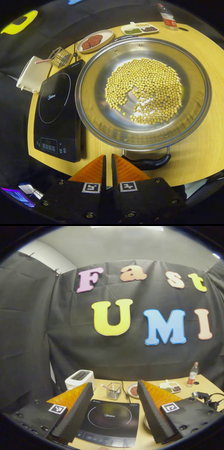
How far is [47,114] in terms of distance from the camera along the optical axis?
0.280 meters

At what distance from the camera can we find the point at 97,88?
0.229m

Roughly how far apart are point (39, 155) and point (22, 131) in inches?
26.58

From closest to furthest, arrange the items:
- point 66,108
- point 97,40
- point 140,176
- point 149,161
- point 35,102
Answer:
point 140,176 < point 149,161 < point 66,108 < point 97,40 < point 35,102

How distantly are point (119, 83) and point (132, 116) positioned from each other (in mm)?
93

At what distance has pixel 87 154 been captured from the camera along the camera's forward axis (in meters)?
0.239

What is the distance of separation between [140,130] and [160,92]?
0.094 meters

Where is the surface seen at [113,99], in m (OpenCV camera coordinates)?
(0.003, -0.032, 0.218)

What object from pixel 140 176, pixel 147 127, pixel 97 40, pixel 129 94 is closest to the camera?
pixel 140 176

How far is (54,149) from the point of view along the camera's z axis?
0.765 ft

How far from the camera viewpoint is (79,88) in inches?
8.30

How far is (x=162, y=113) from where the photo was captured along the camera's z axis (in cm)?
17.3

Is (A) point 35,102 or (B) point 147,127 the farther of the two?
(A) point 35,102

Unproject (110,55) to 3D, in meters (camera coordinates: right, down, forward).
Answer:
(0.000, -0.169, 0.222)

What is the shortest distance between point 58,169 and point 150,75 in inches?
17.48

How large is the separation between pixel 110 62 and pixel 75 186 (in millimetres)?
279

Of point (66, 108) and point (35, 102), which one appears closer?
point (66, 108)

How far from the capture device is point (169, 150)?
163 mm

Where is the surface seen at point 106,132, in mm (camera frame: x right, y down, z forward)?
(-10, 41, 171)

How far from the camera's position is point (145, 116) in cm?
18.6

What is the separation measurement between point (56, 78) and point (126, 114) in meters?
0.303

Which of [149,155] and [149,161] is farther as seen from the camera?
[149,155]

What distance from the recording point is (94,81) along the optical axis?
22.9 cm
